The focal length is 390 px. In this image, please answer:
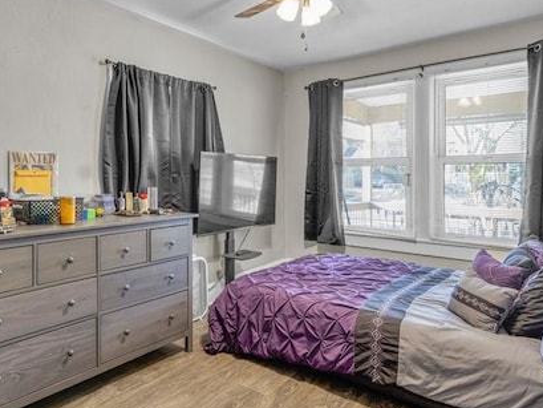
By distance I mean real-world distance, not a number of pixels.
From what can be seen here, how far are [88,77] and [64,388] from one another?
6.48ft

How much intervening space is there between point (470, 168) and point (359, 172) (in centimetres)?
101

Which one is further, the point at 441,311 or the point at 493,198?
the point at 493,198

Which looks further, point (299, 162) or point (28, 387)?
point (299, 162)

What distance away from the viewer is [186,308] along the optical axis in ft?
8.94

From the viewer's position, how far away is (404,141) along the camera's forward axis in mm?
4142

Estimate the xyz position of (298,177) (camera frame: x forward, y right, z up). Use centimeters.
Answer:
(468, 28, 31)

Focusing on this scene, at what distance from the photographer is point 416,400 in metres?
2.22

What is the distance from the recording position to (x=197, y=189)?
3.42m

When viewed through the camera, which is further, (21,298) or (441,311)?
(441,311)

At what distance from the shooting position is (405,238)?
4113 millimetres

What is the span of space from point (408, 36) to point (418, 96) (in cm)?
58

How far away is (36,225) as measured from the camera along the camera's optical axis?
1962 millimetres

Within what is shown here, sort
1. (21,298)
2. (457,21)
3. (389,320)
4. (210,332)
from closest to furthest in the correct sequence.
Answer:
(21,298) < (389,320) < (210,332) < (457,21)

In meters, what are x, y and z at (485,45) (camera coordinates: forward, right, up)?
(3.67, 1.80, 1.37)

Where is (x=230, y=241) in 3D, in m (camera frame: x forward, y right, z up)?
(3.64, -0.40, -0.34)

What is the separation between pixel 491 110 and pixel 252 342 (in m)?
2.91

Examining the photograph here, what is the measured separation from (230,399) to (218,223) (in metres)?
1.53

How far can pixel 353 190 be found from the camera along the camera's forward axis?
4.44 meters

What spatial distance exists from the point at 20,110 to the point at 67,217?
76 cm

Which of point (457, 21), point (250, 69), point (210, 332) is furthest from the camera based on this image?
point (250, 69)

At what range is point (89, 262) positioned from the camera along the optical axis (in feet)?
6.71

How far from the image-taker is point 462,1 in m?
3.03
